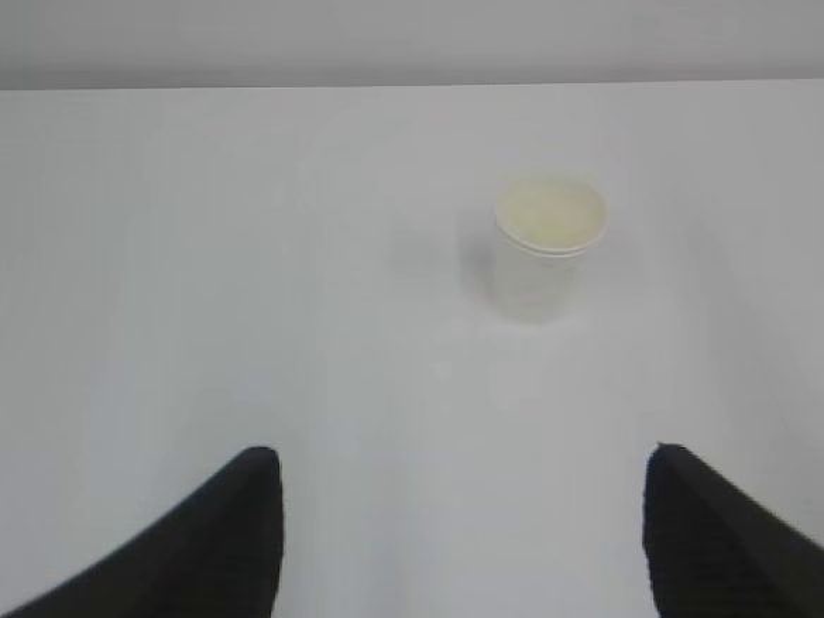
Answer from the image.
From the end effector fingertips to the white paper cup it is 36.0 cm.
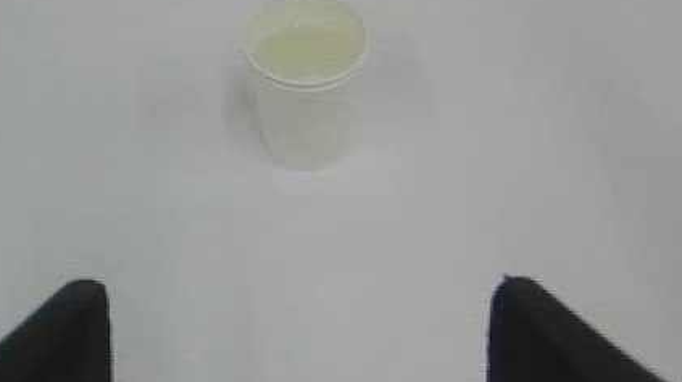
From the end effector fingertips to the white paper cup it is 29.8 cm.
